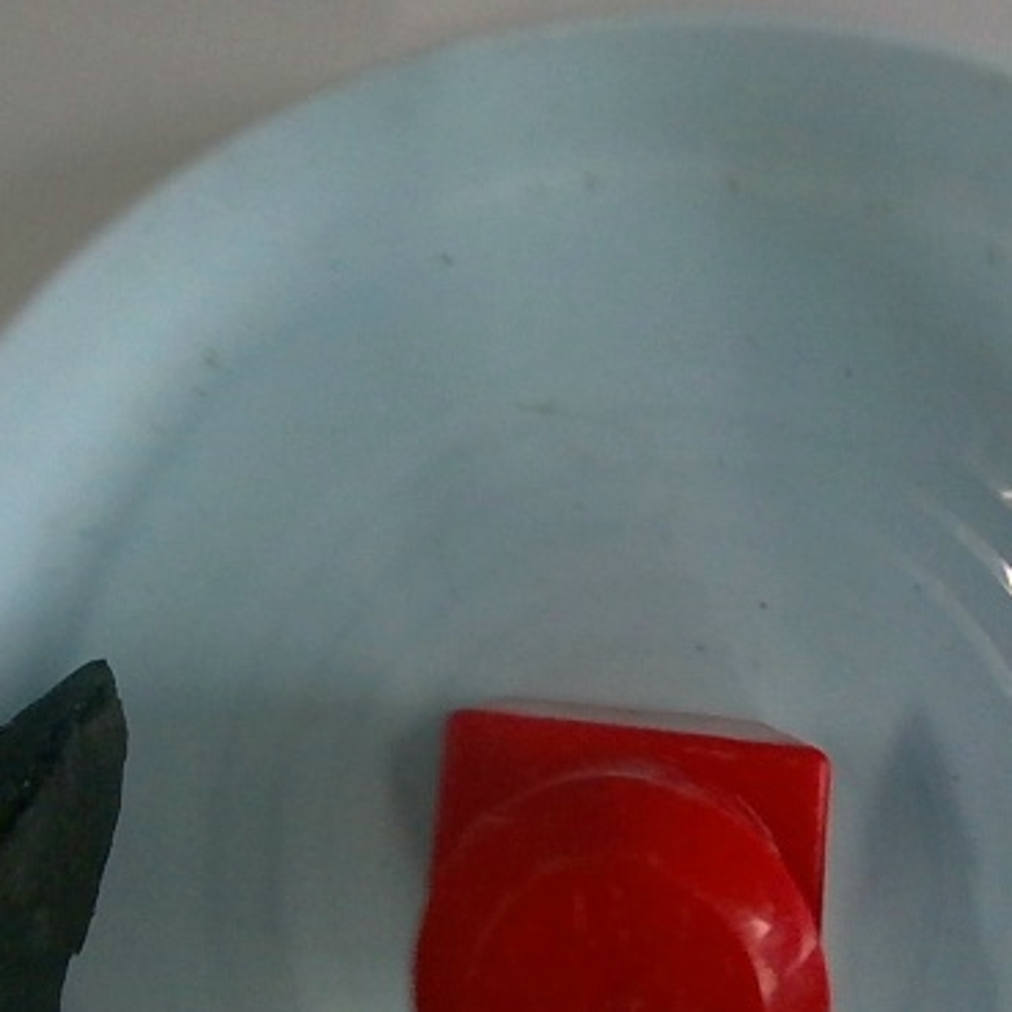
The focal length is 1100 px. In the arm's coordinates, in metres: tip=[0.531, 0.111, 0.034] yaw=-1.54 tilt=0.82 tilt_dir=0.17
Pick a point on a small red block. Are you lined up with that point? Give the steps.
Small red block: pixel (622, 903)
Going straight down, the gripper lands at: (589, 719)
Gap right in the picture ≈ 0.005 m
Gap up in the picture ≈ -0.014 m
Picture right, in the arm's axes = (cos(yaw), sin(yaw)) = (cos(-1.54), sin(-1.54)) = (0.031, -1.000)
Picture up, in the arm's axes = (-sin(yaw), cos(yaw)) = (1.000, 0.031)
Move = gap right × picture right + gap up × picture up = 0.005 × (0.031, -1.000) + (-0.014) × (1.000, 0.031) = (-0.014, -0.005) m
Target = tip + move = (0.531, 0.111) + (-0.014, -0.005) = (0.517, 0.106) m
Distance to move = √((-0.014)² + (-0.005)²) = 0.015 m
Lined up (within 0.02 m)? 0.015 < 0.02, so yes
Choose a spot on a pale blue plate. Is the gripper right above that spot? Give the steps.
Pale blue plate: pixel (545, 323)
Going straight down, the gripper lands at: (589, 719)
Gap right in the picture ≈ -0.005 m
Gap up in the picture ≈ 0.047 m
Picture right, in the arm's axes = (cos(yaw), sin(yaw)) = (cos(-1.54), sin(-1.54)) = (0.031, -1.000)
Picture up, in the arm's axes = (-sin(yaw), cos(yaw)) = (1.000, 0.031)
Move = gap right × picture right + gap up × picture up = -0.005 × (0.031, -1.000) + 0.047 × (1.000, 0.031) = (0.047, 0.006) m
Target = tip + move = (0.531, 0.111) + (0.047, 0.006) = (0.578, 0.117) m
Distance to move = √(0.047² + 0.006²) = 0.047 m
Lined up (within 0.02 m)? 0.047 ≥ 0.02, so no
